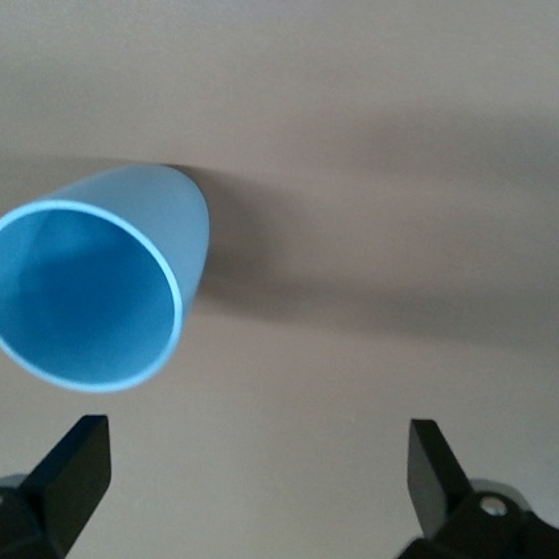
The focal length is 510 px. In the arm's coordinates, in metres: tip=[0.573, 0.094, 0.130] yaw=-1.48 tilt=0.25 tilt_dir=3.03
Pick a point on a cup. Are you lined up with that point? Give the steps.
Cup: at (97, 281)
Going straight down, the gripper lands at: (288, 262)
Error right in the image ≈ -0.093 m
Error up in the image ≈ 0.005 m (measured parallel to the ground, though from here the point appears below the landing spot)
Image right, in the arm's axes = (cos(yaw), sin(yaw)) = (cos(-1.48), sin(-1.48)) = (0.091, -0.996)
Image up, in the arm's axes = (-sin(yaw), cos(yaw)) = (0.996, 0.091)
Move = error right × image right + error up × image up = -0.093 × (0.091, -0.996) + 0.005 × (0.996, 0.091) = (-0.003, 0.093) m
Target = tip + move = (0.573, 0.094) + (-0.003, 0.093) = (0.570, 0.187) m
Length of the move = √((-0.003)² + 0.093²) = 0.093 m
Lined up (within 0.02 m)? 0.093 ≥ 0.02, so no
